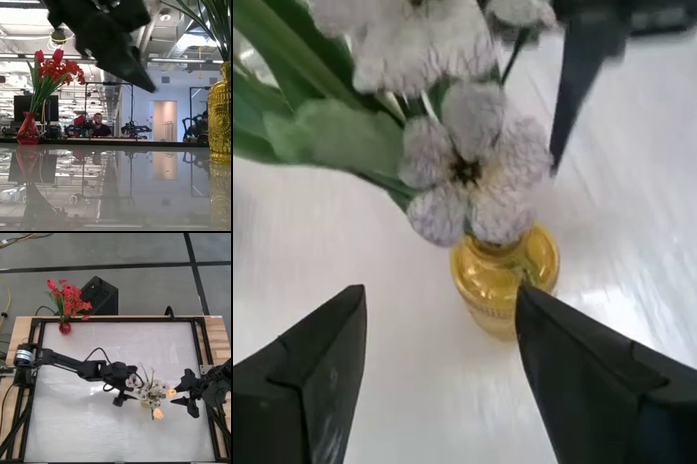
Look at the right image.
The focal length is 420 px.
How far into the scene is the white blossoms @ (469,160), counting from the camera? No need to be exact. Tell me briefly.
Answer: The depth of the white blossoms @ (469,160) is 4 in.
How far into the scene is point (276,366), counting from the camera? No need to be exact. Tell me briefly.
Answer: The depth of point (276,366) is 2 in.
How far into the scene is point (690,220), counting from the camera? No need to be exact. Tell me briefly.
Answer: The depth of point (690,220) is 14 in.
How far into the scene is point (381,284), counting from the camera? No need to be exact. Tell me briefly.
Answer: The depth of point (381,284) is 14 in.
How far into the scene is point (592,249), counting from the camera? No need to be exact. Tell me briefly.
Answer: The depth of point (592,249) is 14 in.
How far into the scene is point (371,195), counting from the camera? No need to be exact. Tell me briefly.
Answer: The depth of point (371,195) is 16 in.
